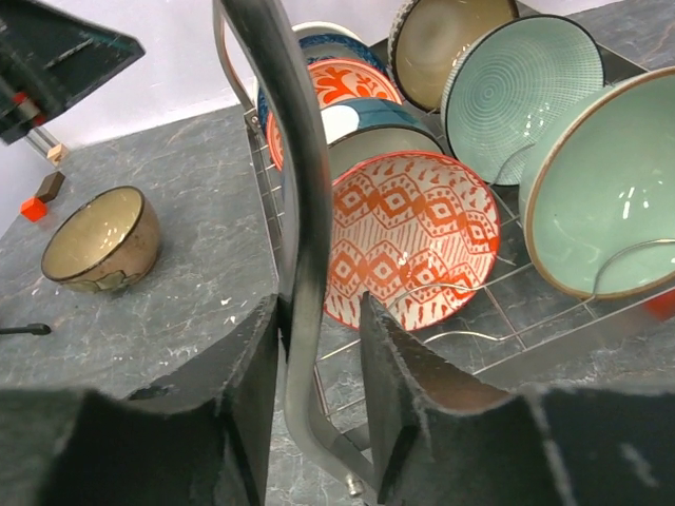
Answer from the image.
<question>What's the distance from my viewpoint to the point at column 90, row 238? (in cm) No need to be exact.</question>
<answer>~52 centimetres</answer>
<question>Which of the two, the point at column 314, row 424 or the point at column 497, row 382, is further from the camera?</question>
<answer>the point at column 497, row 382</answer>
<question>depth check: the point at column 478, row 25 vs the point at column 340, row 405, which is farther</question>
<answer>the point at column 478, row 25</answer>
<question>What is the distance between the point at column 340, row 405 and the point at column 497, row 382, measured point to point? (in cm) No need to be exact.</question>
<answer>~11 centimetres</answer>
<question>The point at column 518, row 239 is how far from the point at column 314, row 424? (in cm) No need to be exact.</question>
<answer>~25 centimetres</answer>
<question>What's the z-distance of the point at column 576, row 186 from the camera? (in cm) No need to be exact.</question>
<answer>~25 centimetres</answer>
